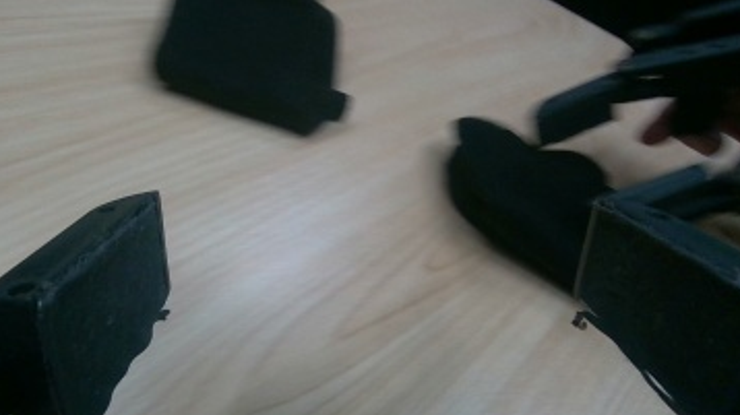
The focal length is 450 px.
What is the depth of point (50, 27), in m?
0.22
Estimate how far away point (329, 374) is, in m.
0.13
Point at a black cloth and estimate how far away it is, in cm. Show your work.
Pixel: (244, 58)
Edges: (172, 10), (333, 63)
Apparent span = sqrt((333 - 172)^2 + (63 - 10)^2) = 169 px
Physical span: about 8.0 cm
Distance = focal length * physical span / apparent span = 450 * 8.0 / 169 = 21.3 cm
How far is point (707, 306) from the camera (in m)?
0.06
